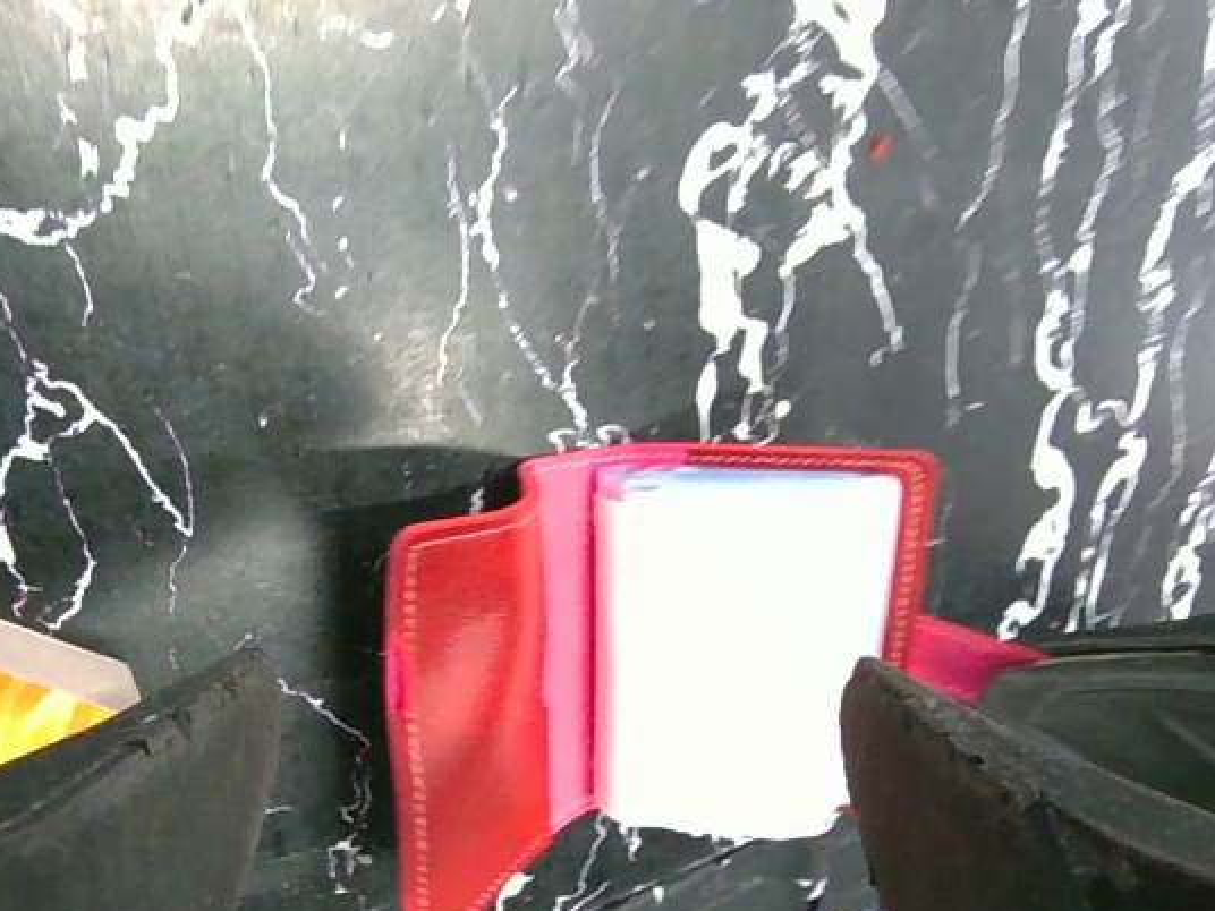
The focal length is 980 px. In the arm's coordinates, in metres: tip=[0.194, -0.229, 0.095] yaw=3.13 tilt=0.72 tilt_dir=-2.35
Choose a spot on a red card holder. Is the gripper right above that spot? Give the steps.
Red card holder: at (493, 572)
Going straight down, the gripper lands at: (426, 563)
Error right in the image ≈ 0.018 m
Error up in the image ≈ -0.009 m
Image right, in the arm's axes = (cos(yaw), sin(yaw)) = (cos(3.13), sin(3.13)) = (-1.000, 0.012)
Image up, in the arm's axes = (-sin(yaw), cos(yaw)) = (-0.012, -1.000)
Move = error right · image right + error up · image up = 0.018 · (-1.000, 0.012) + (-0.009) · (-0.012, -1.000) = (-0.018, 0.009) m
New position = tip + move = (0.194, -0.229) + (-0.018, 0.009) = (0.176, -0.220) m
Distance to move = √((-0.018)² + 0.009²) = 0.02012 m
Lined up (within 0.02 m)? 0.02012 ≥ 0.02, so no
